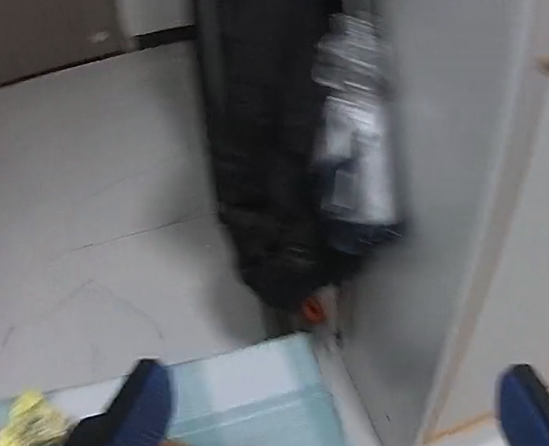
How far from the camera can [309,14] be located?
44.1cm

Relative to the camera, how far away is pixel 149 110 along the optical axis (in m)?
1.757

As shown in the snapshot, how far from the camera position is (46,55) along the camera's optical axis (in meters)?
2.219

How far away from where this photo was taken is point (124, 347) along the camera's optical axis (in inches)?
38.36

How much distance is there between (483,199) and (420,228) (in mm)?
130

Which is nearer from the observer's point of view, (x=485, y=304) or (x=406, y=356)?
(x=485, y=304)

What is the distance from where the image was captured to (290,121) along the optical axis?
1.625 ft

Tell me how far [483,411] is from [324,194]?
0.457 m

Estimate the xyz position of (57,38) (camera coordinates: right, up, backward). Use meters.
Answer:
(-1.091, 0.909, -2.181)

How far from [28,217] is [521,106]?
4.465 ft

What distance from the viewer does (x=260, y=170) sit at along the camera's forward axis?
53.8cm

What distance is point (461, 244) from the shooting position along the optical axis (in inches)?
17.01

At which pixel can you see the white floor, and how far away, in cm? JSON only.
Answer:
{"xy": [121, 208], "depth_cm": 131.9}

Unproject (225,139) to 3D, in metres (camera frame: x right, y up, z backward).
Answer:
(-0.054, 0.091, -0.536)

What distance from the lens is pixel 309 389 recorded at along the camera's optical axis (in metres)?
0.408

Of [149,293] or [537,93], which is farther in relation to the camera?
[149,293]

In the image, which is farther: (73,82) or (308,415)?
(73,82)

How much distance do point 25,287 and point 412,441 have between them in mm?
960
